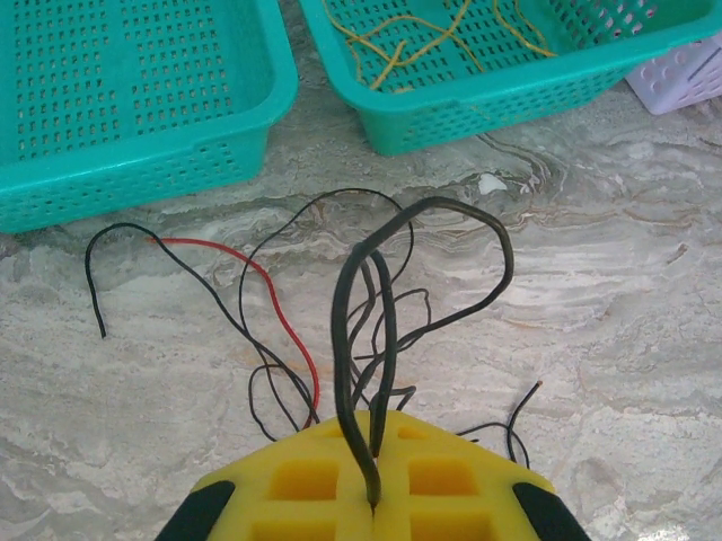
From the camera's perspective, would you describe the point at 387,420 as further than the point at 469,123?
No

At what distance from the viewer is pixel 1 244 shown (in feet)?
1.037

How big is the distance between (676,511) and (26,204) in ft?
1.437

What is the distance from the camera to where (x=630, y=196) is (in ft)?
1.130

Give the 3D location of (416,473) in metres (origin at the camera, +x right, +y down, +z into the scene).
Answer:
(0.008, 0.033, 0.071)

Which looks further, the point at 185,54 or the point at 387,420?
the point at 185,54

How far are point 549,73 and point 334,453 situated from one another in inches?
10.05

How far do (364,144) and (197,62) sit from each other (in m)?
0.163

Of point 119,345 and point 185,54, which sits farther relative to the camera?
point 185,54

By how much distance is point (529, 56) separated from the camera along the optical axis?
38.3 centimetres

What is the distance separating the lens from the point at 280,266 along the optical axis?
0.317m

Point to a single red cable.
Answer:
[260, 269]

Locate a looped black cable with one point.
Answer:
(339, 327)

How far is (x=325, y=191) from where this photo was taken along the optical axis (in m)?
0.338

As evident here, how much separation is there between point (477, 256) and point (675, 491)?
0.632ft

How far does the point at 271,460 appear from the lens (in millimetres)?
70

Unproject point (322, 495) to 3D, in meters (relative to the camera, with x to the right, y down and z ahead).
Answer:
(-0.007, 0.036, 0.071)

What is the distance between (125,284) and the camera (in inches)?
12.15

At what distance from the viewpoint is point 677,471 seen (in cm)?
27.7
